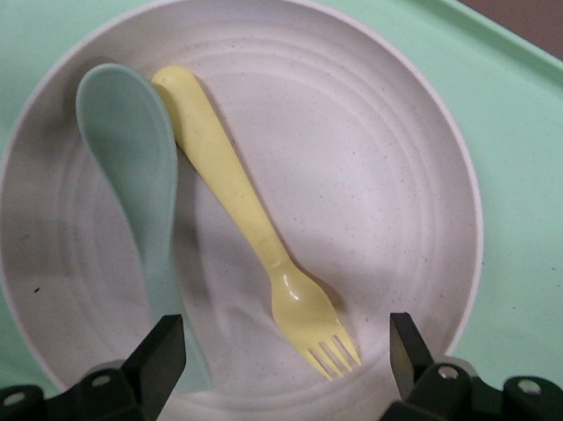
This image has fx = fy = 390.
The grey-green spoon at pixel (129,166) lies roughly 9.4 cm from the fingertips.
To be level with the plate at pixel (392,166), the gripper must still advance 2.2 cm.
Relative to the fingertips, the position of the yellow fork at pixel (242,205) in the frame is higher.
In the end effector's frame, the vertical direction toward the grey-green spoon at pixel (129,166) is up.
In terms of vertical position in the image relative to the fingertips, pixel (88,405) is further down.
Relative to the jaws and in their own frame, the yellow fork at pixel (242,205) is 2.0 cm to the left, 5.0 cm up and 1.3 cm forward.
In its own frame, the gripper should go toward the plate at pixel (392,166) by 4.7 cm to the right and 6.7 cm up.
